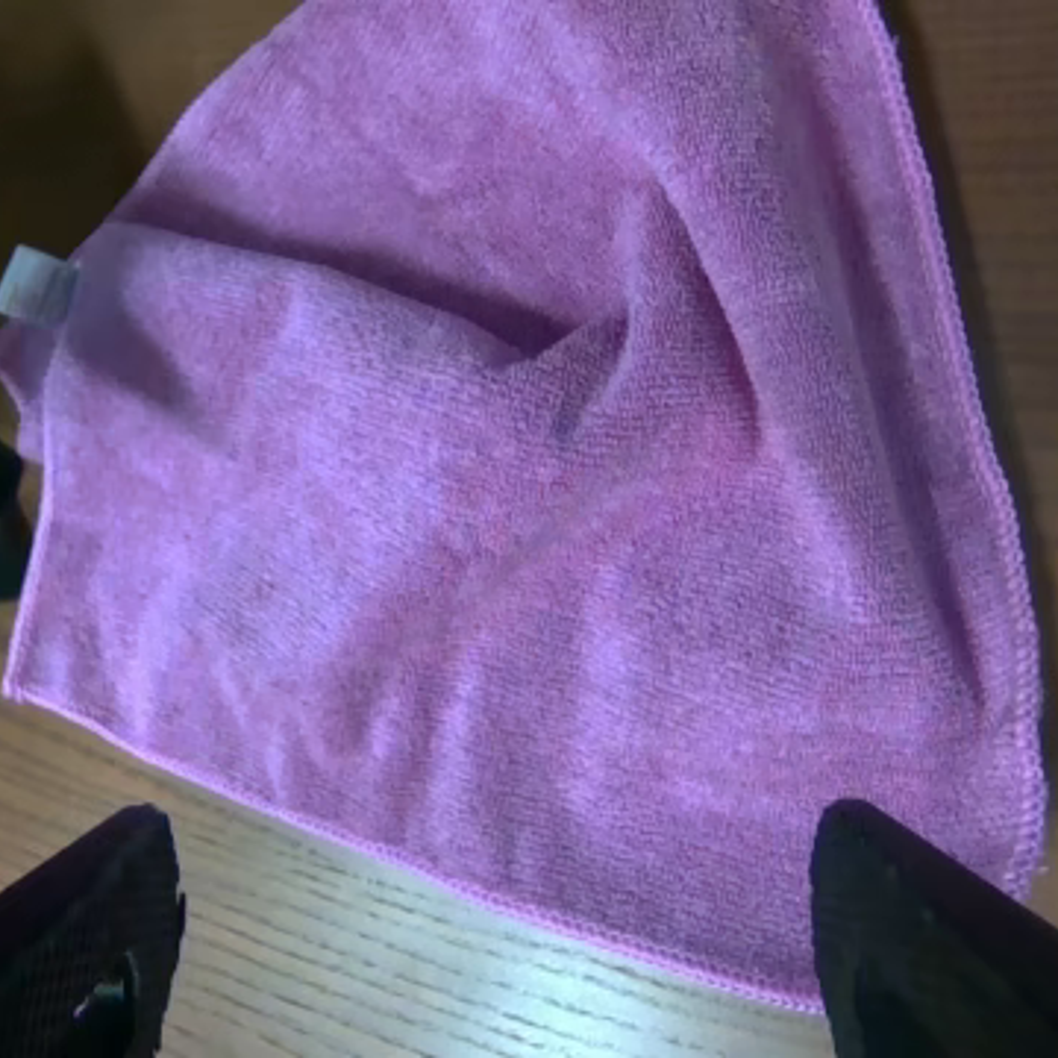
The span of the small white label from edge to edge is 20mm.
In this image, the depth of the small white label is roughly 268mm.
